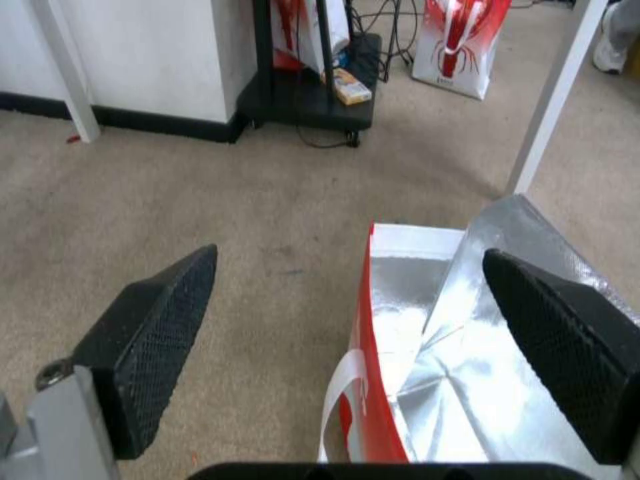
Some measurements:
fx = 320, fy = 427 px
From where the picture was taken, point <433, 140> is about 41 inches away.
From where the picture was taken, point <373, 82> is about 43 inches away.
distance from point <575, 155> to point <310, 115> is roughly 33 inches
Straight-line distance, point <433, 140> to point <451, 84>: 13 inches.
